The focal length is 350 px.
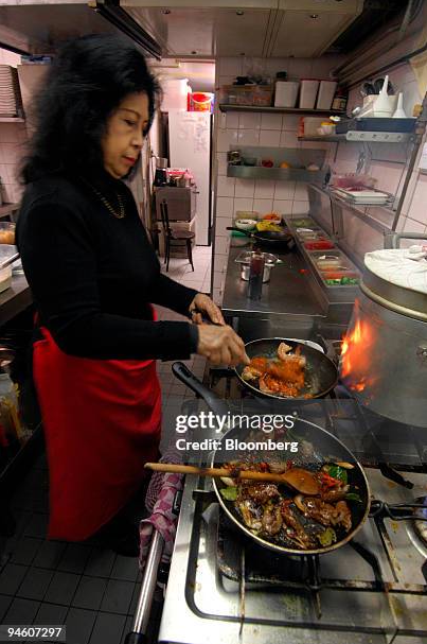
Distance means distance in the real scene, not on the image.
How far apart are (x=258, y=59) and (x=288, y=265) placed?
1.79 metres

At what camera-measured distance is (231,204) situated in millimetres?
3318

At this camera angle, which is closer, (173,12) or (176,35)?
(173,12)

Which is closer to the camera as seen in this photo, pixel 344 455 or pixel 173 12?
pixel 344 455

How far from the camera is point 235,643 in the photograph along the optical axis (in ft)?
1.78

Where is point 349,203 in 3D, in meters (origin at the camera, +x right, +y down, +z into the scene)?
(0.66, -0.57, 1.69)

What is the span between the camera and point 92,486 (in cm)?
131

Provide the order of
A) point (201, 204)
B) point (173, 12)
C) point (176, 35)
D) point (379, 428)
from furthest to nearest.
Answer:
1. point (201, 204)
2. point (176, 35)
3. point (173, 12)
4. point (379, 428)

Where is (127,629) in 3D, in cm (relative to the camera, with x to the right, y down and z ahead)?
(-31, 112, 127)

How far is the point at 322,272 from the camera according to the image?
5.95 ft

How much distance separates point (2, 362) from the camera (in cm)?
183

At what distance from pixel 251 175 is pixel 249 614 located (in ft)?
9.75

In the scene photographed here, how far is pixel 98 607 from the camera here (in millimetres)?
1329

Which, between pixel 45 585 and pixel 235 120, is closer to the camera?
pixel 45 585

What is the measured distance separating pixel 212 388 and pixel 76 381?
44 centimetres

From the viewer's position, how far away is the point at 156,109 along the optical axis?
1116 mm

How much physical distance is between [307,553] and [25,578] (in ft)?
4.54

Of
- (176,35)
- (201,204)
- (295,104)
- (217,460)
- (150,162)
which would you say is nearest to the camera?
(217,460)

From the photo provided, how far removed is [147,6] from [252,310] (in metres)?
1.55

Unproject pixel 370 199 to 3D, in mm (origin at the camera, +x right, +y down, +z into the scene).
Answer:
(707, -550, 1576)

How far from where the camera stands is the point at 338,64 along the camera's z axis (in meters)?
2.69

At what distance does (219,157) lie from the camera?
3180 millimetres

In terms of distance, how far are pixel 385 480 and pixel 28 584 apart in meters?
1.44
